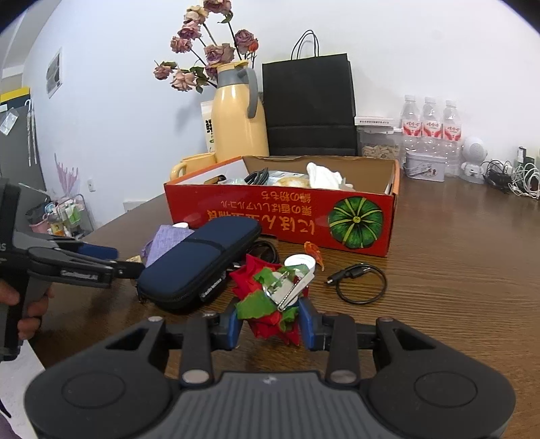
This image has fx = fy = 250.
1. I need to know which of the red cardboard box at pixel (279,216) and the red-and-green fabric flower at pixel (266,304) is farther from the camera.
red cardboard box
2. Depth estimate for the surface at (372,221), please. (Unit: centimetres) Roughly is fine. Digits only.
24
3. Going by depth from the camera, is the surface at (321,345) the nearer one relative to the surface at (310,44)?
Yep
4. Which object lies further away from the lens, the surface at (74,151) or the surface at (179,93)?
surface at (74,151)
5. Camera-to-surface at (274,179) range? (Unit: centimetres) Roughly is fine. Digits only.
42
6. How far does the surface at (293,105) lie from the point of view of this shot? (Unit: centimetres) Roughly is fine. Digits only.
62
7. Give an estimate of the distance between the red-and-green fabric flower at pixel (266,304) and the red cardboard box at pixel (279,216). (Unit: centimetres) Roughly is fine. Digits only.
18
